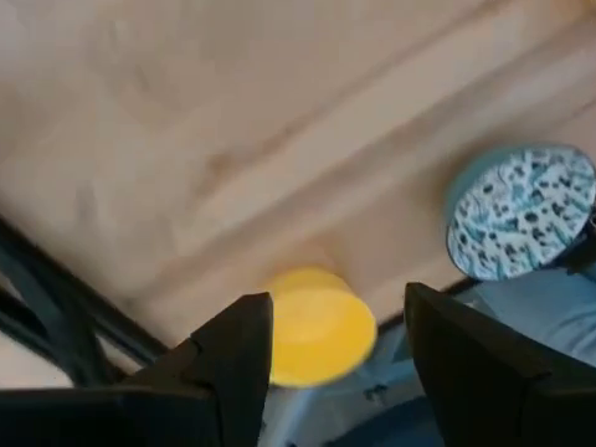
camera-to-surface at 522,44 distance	0.285 m
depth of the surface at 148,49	0.255 m
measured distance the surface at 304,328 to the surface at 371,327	0.061 m
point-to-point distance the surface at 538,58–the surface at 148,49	0.274 m
